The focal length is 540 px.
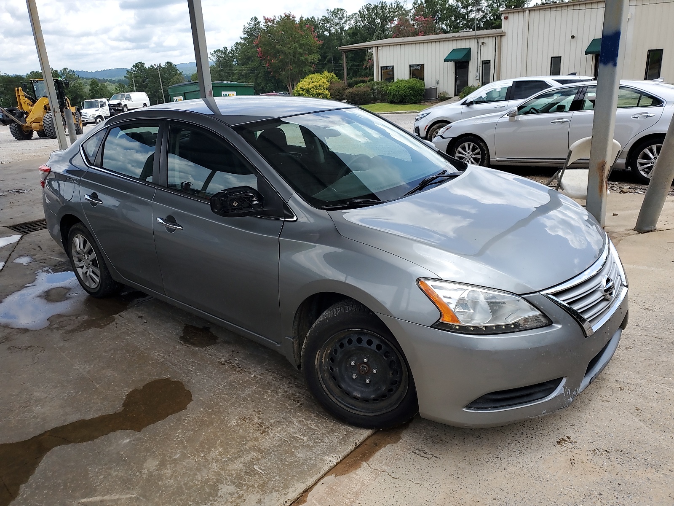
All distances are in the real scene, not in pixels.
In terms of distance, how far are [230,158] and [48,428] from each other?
1853 mm

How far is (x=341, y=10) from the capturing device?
2852 inches

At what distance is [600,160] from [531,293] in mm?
3530

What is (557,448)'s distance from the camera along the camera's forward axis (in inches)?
103

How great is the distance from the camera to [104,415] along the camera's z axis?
10.2 ft

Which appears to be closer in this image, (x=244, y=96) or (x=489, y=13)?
(x=244, y=96)

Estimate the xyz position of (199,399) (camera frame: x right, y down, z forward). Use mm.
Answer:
(-822, 870, 3199)

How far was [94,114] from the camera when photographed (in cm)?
3909

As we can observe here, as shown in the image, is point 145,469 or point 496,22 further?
point 496,22

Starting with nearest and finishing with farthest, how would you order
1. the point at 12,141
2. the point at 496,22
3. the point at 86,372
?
the point at 86,372 → the point at 12,141 → the point at 496,22

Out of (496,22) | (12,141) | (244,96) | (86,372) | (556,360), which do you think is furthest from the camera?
(496,22)

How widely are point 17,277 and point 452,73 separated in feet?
101

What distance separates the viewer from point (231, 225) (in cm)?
317

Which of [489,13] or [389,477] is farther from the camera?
[489,13]

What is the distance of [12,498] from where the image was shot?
99.0 inches

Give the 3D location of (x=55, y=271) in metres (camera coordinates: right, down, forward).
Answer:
(-2.94, 0.19, 5.61)

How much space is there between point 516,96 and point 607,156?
6.94m

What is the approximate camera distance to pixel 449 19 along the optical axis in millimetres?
55188

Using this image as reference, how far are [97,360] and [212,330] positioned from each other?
81cm

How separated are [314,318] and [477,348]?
39.1 inches

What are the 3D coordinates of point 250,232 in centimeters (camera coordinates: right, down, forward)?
(-50, -12, 307)

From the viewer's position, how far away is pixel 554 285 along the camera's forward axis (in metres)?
2.46

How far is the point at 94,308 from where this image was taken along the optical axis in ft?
15.1
